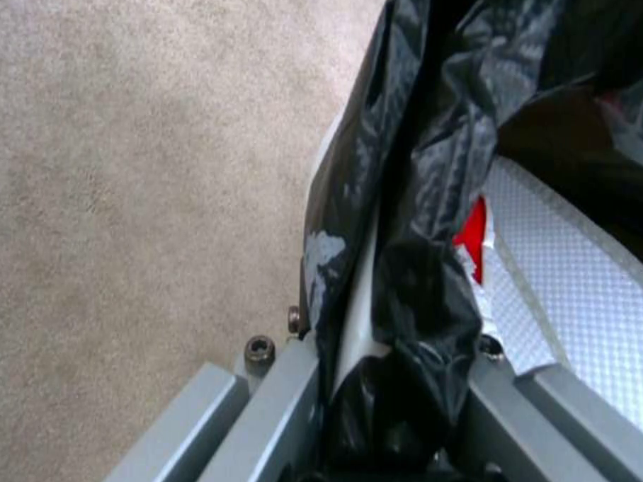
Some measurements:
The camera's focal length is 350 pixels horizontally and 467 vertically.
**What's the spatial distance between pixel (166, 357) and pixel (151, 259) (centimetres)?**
roughly 8.7 centimetres

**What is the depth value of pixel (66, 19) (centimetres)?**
The depth is 42.3 centimetres.

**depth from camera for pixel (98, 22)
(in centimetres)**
44.8 centimetres or so.

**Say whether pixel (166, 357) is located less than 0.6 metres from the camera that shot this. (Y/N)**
Y

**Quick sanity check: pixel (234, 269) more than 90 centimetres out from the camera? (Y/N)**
N

